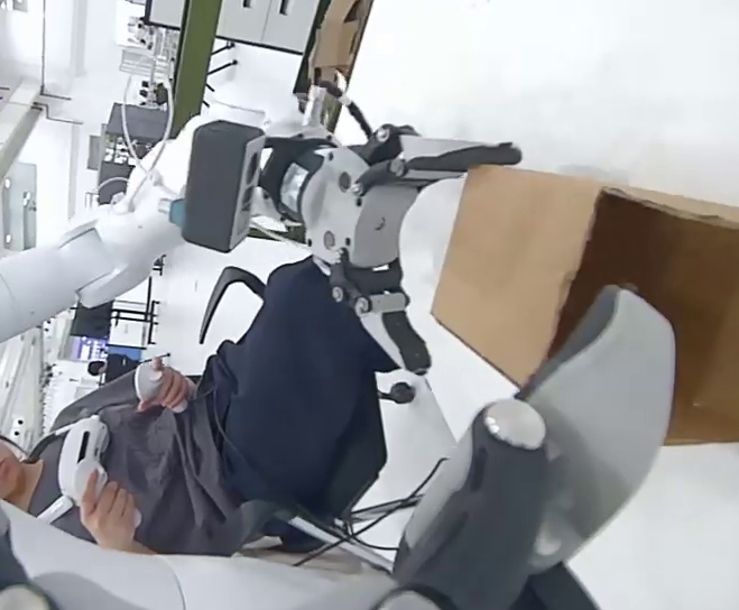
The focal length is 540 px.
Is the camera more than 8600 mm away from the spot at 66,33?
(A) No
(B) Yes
(A) No
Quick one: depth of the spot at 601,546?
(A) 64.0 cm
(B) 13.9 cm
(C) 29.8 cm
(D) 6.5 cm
(C) 29.8 cm
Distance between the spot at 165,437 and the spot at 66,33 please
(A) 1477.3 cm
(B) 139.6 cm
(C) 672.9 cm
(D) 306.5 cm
(C) 672.9 cm
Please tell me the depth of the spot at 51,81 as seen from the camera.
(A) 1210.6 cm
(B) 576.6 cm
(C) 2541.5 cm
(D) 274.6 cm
(B) 576.6 cm
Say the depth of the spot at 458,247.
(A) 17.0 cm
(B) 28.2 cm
(B) 28.2 cm
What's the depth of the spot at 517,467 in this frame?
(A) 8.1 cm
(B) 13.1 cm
(A) 8.1 cm
